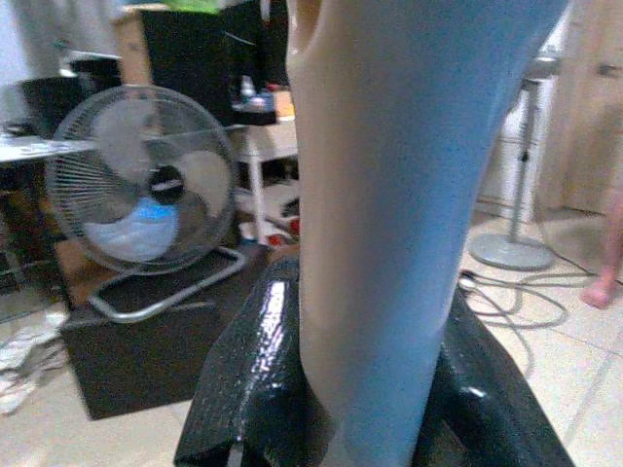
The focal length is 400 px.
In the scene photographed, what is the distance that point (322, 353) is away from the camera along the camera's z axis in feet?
0.185

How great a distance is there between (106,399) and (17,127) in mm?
834

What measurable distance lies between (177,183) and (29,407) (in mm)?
717

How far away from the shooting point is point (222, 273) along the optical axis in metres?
1.050

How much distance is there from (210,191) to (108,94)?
307 millimetres

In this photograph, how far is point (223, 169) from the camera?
1.014m

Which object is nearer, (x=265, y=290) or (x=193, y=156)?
(x=265, y=290)

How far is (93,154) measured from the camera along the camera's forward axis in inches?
32.21

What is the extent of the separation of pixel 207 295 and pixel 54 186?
0.407 m

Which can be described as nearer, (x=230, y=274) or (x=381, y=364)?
(x=381, y=364)

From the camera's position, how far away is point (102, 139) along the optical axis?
2.691 ft

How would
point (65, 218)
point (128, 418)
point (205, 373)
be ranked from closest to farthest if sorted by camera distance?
1. point (205, 373)
2. point (65, 218)
3. point (128, 418)

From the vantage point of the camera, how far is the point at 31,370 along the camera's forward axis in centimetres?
109.8

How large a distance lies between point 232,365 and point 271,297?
0.042 feet

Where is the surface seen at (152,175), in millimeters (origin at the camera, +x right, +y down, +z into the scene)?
(-356, -130, 872)

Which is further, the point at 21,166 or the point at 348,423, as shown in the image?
the point at 21,166

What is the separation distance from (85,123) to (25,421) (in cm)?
76.3

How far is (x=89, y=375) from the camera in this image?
3.062 ft

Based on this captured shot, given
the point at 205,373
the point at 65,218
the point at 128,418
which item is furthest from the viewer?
the point at 128,418

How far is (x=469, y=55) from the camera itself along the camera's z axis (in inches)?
1.75

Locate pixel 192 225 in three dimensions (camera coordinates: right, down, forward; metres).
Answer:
(-0.303, -0.023, 0.986)

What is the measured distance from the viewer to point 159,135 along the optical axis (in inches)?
35.47

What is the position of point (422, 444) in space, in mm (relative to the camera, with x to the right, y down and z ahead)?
(17, 32, 60)
